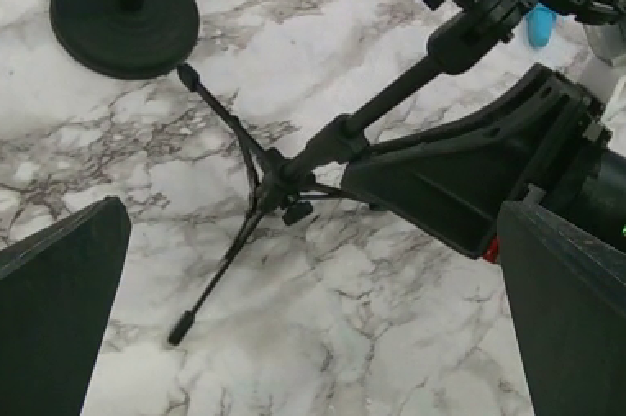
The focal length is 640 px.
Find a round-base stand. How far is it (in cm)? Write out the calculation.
Pixel: (127, 45)
Opposite edges: (51, 16), (199, 16)
Apparent size = 199 - 51 = 148 px
Actual size: about 10.7 cm
Depth = focal length * actual size / apparent size = 640 * 10.7 / 148 = 46.3 cm
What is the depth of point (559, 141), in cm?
31.0
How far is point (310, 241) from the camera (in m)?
0.48
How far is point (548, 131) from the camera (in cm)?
31.2
